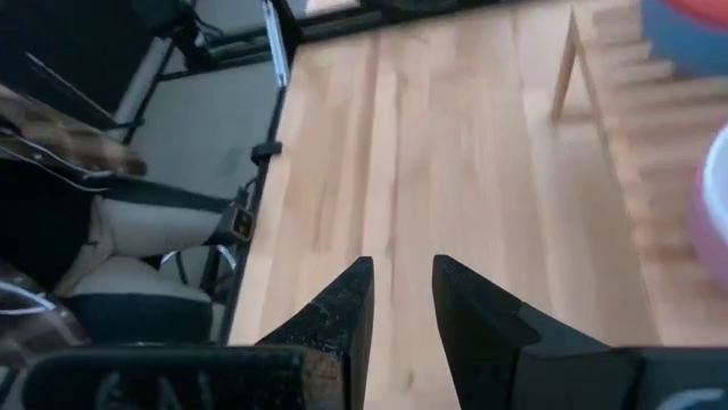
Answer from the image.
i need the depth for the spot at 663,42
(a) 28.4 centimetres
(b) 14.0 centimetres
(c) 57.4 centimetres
a

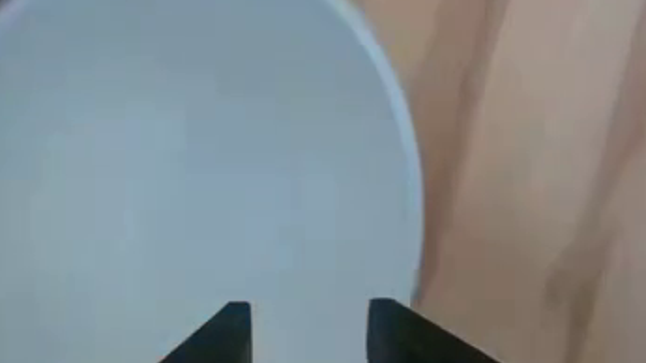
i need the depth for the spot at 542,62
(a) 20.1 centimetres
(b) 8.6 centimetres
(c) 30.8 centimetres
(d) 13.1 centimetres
a

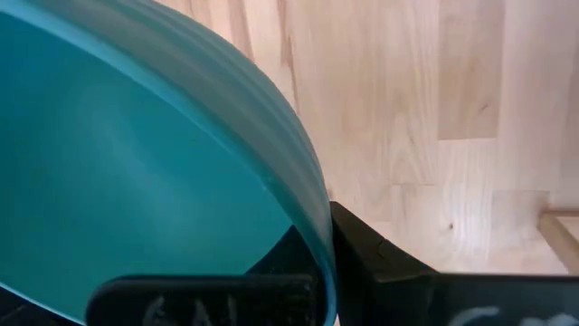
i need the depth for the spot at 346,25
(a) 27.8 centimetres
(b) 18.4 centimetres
a

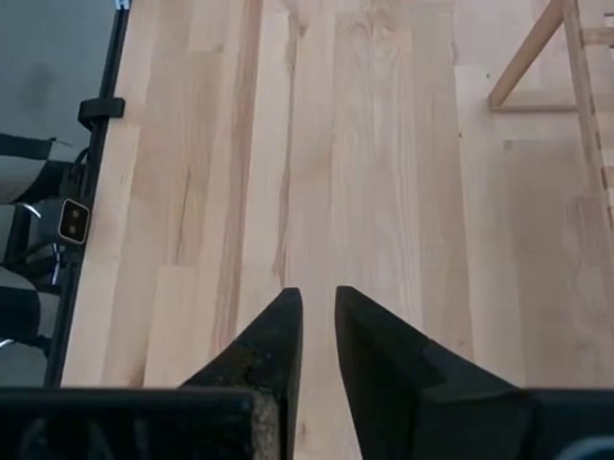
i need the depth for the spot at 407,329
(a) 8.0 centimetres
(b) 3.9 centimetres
a

